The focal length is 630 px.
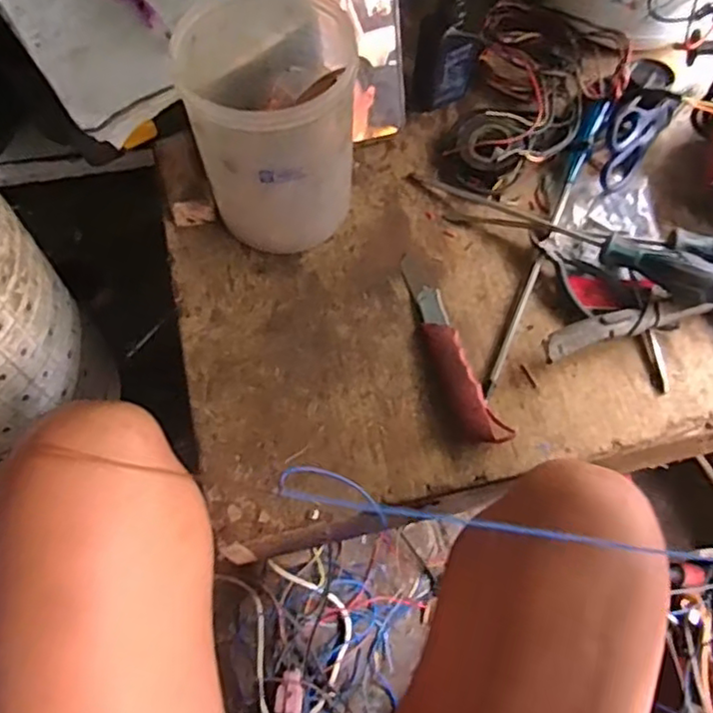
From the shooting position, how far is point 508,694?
0.396m

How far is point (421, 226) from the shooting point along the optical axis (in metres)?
0.610

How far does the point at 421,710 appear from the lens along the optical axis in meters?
0.430

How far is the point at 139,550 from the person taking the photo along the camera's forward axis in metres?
0.417

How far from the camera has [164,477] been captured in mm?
431

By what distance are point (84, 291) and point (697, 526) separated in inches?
34.33

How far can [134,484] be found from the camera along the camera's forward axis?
416 mm

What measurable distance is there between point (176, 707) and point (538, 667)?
0.788 ft

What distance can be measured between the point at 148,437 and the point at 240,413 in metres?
0.105

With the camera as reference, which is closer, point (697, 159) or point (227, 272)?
point (227, 272)

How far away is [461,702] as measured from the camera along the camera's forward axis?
41.1cm

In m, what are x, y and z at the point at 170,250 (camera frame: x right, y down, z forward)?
(-0.174, -0.099, 0.589)

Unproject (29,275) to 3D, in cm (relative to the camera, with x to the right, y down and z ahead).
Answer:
(-30.2, -7.5, 58.1)

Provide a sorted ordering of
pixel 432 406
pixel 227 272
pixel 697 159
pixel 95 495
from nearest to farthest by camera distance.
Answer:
pixel 95 495 < pixel 432 406 < pixel 227 272 < pixel 697 159

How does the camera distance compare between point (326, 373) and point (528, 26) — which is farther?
point (528, 26)

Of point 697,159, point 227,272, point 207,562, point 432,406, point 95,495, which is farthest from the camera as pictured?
point 697,159

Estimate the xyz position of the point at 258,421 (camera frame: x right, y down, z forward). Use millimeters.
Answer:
(-81, 54, 520)

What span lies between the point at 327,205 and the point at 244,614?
1.649 ft

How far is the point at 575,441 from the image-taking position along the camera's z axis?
1.700 feet

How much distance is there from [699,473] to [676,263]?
1.171 feet

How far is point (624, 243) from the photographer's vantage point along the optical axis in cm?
54.5

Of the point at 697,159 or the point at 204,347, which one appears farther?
the point at 697,159

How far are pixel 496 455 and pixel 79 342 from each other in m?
0.468
